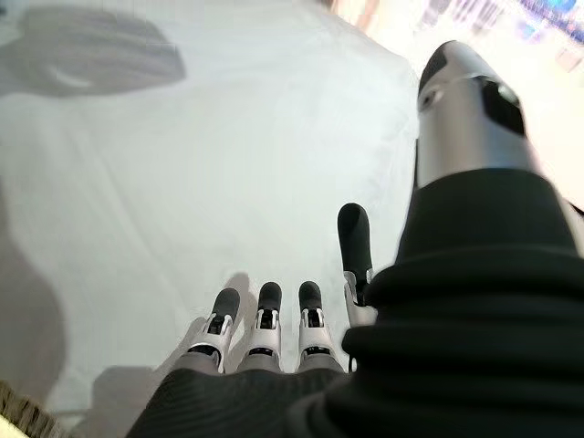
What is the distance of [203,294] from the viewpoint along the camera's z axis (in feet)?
0.567

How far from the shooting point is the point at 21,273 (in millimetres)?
153

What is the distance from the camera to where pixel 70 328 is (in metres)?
0.148

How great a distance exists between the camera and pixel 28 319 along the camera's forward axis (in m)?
0.144

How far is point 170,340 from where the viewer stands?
159 mm

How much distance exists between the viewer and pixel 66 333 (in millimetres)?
146

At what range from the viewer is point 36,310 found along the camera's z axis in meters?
0.147

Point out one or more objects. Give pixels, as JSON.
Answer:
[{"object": "smooth sheet", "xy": [182, 174]}]
